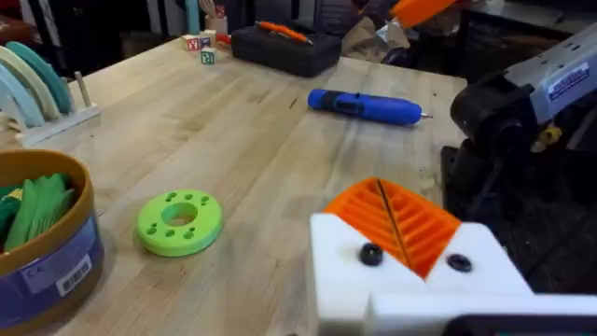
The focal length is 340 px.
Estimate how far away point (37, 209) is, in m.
0.26
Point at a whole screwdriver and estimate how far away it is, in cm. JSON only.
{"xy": [363, 106], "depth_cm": 60.6}
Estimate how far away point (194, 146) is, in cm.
51.3
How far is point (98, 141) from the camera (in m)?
0.50
